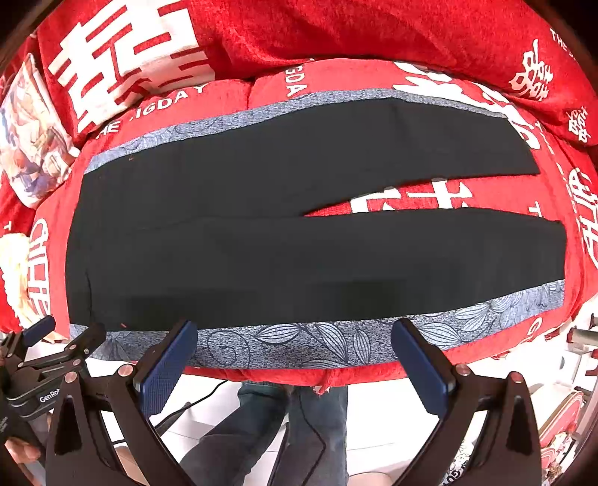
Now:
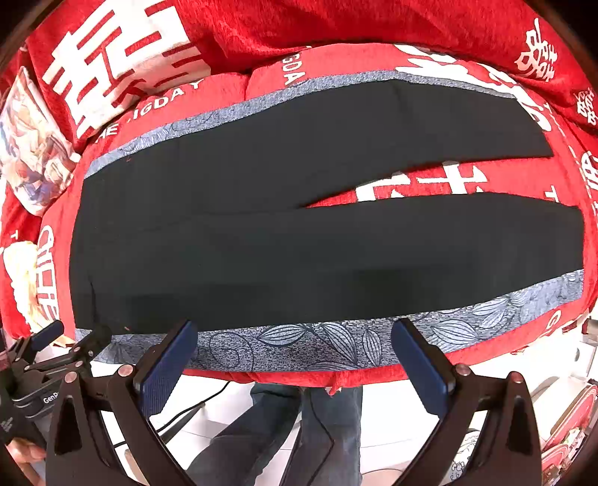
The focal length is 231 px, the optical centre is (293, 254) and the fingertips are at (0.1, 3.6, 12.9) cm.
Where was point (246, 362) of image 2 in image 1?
[242, 360]
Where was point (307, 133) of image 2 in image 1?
[308, 145]
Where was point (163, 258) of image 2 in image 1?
[164, 258]
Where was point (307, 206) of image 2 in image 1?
[305, 215]
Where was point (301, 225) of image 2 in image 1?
[300, 233]
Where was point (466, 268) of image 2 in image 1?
[450, 277]
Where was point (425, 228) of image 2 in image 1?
[413, 239]
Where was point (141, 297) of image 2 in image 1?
[140, 294]
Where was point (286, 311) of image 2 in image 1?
[283, 312]
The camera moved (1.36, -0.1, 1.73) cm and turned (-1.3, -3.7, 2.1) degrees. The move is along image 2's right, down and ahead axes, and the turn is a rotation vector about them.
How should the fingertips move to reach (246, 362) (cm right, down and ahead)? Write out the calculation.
In image 1: (242, 360)
Lens distortion: small
With the camera's turn undone = (242, 360) rotated by (1.3, 3.7, -2.1) degrees = (262, 354)
Shift in x = 262 - 246 = 16 px
Pixels from centre = 262 - 293 = -31 px
Depth = (focal length * move right - pixels from centre * move ahead) / shift = (231 * 1.36 - (-31) * 1.73) / 16 = (314.16 - (-53.63)) / 16 = 367.79 / 16 = 23.0 cm
Right of the camera ~ -5.2 cm
Down from the camera ~ 11.8 cm
From the fingertips = (right, down, depth) - fingertips = (-5.2, 11.8, 23.0) - (0.1, 3.6, 12.9) = (-5.3, 8.2, 10.1) cm
Would the fingertips close on that exact spot? no
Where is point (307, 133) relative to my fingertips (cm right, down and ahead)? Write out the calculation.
In image 1: (308, 145)
Lens distortion: significant, but it mostly cancels in the depth
With the camera's turn undone = (308, 145) rotated by (1.3, 3.7, -2.1) degrees = (319, 137)
Shift in x = 319 - 307 = 12 px
Pixels from centre = 319 - 293 = 26 px
Depth = (focal length * move right - pixels from centre * move ahead) / shift = (231 * 1.36 - 26 * 1.73) / 12 = (314.16 - 44.98) / 12 = 269.18 / 12 = 22.4 cm
Right of the camera ~ 1.5 cm
Down from the camera ~ -13.1 cm
From the fingertips = (right, down, depth) - fingertips = (1.5, -13.1, 22.4) - (0.1, 3.6, 12.9) = (1.4, -16.7, 9.5) cm
Would the fingertips close on that exact spot? no
